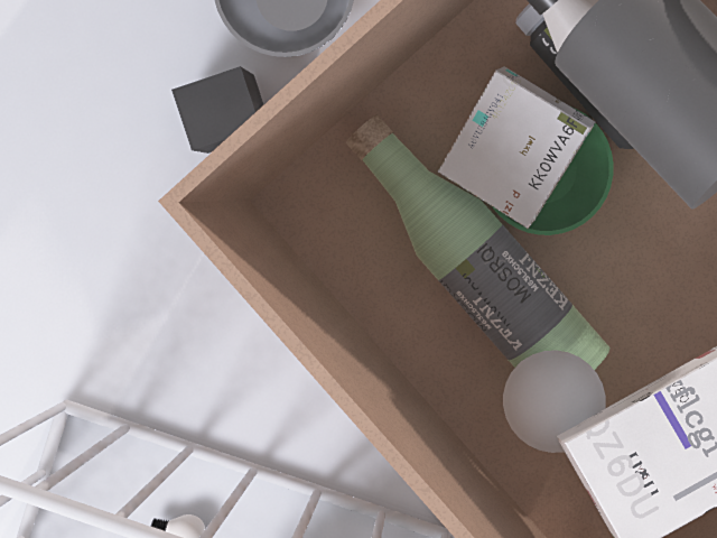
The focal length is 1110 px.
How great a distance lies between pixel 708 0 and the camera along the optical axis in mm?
786

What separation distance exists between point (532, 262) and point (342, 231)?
144 millimetres

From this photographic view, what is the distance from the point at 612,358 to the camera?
2.653 ft

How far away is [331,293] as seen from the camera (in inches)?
32.32

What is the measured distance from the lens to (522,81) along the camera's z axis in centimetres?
73.7

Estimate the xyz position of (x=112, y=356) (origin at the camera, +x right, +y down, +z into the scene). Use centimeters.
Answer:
(-18.5, 6.6, 84.2)

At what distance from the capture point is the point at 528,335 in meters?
0.754

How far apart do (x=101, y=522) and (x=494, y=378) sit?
31.0 centimetres

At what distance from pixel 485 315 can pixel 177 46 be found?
301 mm

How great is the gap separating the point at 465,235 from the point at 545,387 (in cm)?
12.1

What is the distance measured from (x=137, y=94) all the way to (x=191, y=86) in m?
0.075

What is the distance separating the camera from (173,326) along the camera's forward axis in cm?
83.7

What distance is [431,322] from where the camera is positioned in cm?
81.8

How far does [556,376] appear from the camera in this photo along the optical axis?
69.8 cm

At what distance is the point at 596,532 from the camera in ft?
2.684

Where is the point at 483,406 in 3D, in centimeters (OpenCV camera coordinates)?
(9.2, 10.2, 81.9)

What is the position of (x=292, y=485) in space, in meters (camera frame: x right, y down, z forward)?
(-0.049, 0.161, 0.826)
